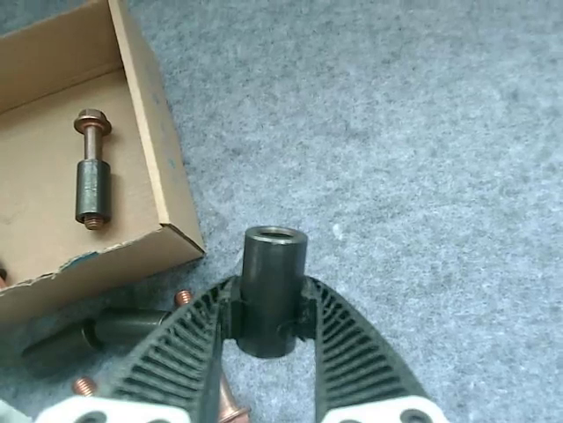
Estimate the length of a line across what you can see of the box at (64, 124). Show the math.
Actual span ≈ 15.8 cm
Edge pixels: (40, 22), (103, 290)
Span in pixels = sqrt((103 - 40)^2 + (290 - 22)^2) = 275 px
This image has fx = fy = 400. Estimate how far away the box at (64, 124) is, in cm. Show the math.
Depth = focal length * actual span / span in pixels = 400 * 15.8 / 275 = 23.0 cm
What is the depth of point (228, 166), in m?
0.235
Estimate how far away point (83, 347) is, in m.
0.196
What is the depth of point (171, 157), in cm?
21.3
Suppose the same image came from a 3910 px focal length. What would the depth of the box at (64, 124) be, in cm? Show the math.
Depth = focal length * actual span / span in pixels = 3910 * 15.8 / 275 = 224.6 cm
